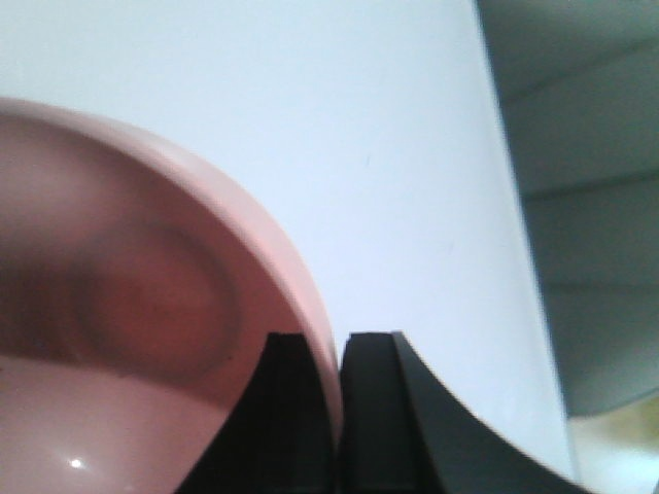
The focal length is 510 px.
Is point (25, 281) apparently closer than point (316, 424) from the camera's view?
No

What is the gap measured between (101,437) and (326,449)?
0.107 metres

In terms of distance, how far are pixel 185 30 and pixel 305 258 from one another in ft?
0.544

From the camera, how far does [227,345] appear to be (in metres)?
0.157

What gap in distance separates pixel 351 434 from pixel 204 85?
28.7cm

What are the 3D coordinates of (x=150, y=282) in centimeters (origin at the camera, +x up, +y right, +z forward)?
(-1.4, -5.3, 15.5)

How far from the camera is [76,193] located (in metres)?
0.138

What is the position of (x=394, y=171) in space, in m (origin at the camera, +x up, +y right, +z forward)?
(0.050, 0.054, 0.396)

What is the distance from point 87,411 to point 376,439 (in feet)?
0.367

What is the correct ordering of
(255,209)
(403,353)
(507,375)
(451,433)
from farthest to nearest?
(507,375) > (255,209) > (403,353) > (451,433)

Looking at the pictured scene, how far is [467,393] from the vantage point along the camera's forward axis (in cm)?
38.3

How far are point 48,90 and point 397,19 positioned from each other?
289mm

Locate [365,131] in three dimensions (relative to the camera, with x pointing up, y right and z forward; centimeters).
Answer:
(8.0, 3.0, 38.8)

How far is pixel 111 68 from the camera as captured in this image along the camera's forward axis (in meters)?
0.295

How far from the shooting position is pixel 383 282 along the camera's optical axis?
1.198ft

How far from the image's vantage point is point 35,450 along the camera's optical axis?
146mm

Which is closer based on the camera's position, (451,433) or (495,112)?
(451,433)

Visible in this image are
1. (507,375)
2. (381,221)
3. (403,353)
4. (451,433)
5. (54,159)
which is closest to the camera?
(451,433)

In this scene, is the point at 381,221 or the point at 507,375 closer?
the point at 381,221

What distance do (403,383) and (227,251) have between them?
0.078 m

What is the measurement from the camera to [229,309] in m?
0.156

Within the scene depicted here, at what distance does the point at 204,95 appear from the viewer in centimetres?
32.3

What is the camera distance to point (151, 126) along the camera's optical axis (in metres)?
0.299
